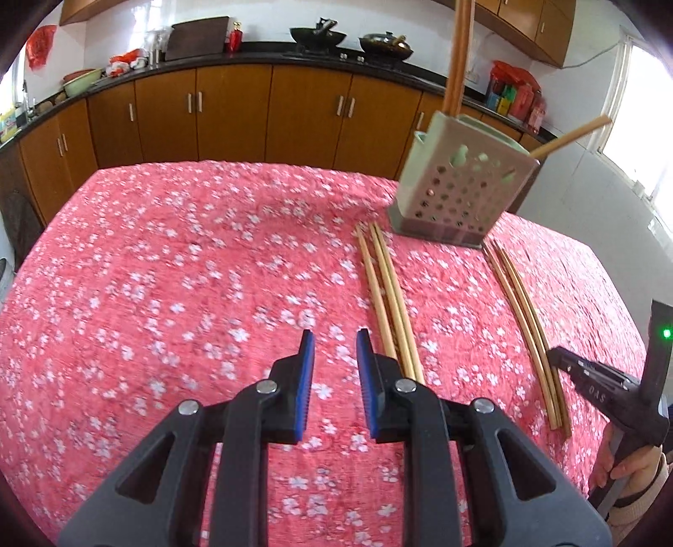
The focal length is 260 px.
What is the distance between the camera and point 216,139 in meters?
1.105

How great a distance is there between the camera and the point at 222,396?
0.138 meters

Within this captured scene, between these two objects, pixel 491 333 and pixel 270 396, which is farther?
pixel 491 333

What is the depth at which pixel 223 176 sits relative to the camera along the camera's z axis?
29.6 cm

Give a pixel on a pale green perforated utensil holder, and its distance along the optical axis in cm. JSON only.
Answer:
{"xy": [457, 185], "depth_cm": 23.0}

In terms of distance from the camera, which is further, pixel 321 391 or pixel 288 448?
pixel 321 391

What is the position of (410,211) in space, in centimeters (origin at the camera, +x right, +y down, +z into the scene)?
(7.9, -6.7, 26.0)

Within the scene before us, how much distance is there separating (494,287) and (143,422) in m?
0.349

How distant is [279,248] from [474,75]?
215.5cm

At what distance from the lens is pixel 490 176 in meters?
0.217

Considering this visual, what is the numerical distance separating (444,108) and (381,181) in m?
0.188

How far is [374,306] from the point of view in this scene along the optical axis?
21.0 cm

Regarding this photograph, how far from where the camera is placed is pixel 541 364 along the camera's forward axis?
194 mm

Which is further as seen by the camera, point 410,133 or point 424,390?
point 410,133

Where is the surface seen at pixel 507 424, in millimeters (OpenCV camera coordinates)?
(49, 43, 53)

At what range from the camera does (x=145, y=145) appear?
100.8 centimetres

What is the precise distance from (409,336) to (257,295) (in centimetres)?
12.2

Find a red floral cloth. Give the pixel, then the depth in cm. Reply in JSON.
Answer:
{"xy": [168, 274], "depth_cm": 18.7}

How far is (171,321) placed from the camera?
161 mm
